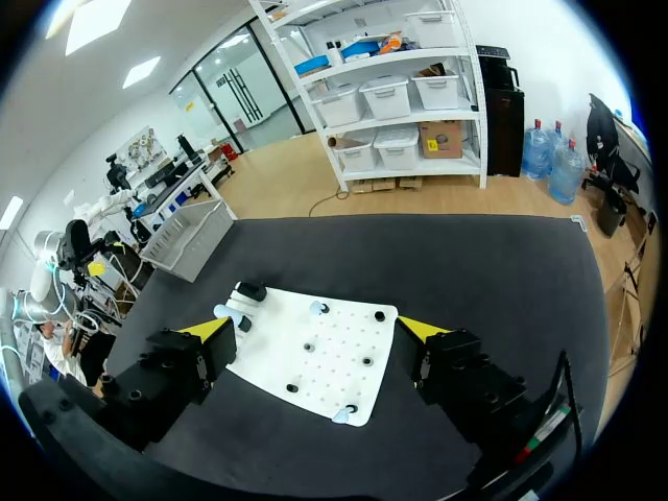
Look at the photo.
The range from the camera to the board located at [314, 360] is 0.26 m.
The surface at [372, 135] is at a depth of 1.53 m.
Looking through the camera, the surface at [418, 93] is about 1.17 m away.
